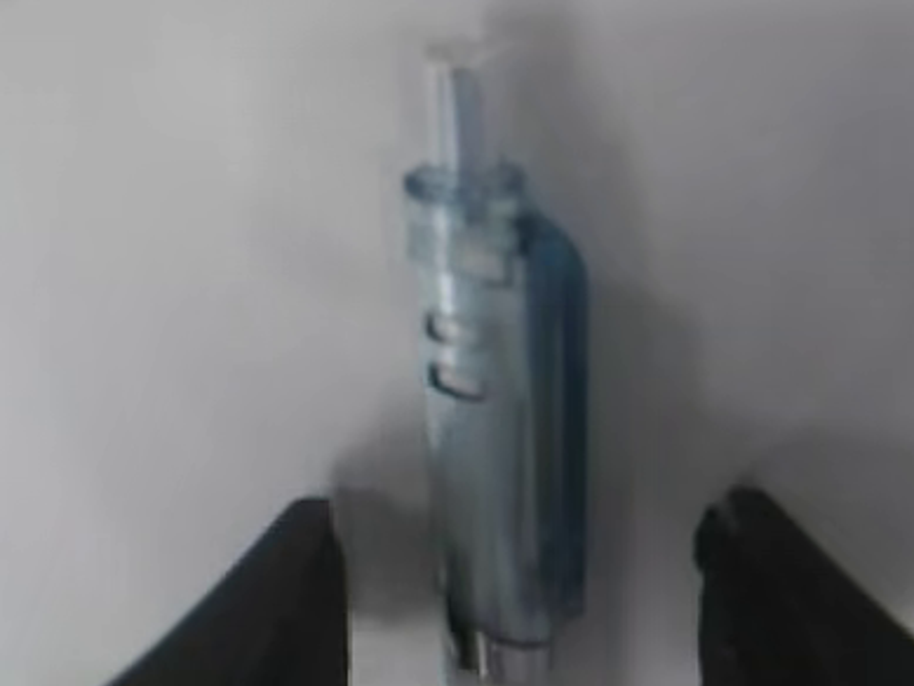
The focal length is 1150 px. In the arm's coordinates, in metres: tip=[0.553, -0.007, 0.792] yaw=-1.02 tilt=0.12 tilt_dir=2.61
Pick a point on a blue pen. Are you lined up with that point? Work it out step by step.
Blue pen: at (492, 543)
Going straight down, the gripper lands at: (519, 528)
Offset right in the image ≈ -0.002 m
Offset up in the image ≈ 0.006 m
Image right, in the arm's axes = (cos(yaw), sin(yaw)) = (cos(-1.02), sin(-1.02)) = (0.523, -0.852)
Image up, in the arm's axes = (-sin(yaw), cos(yaw)) = (0.852, 0.523)
Move = offset right * image right + offset up * image up = -0.002 * (0.523, -0.852) + 0.006 * (0.852, 0.523) = (0.004, 0.005) m
New position = tip + move = (0.553, -0.007) + (0.004, 0.005) = (0.557, -0.002) m
Length of the move = sqrt(0.004^2 + 0.005^2) = 0.006 m
Lined up (within 0.02 m)? 0.006 < 0.02, so yes
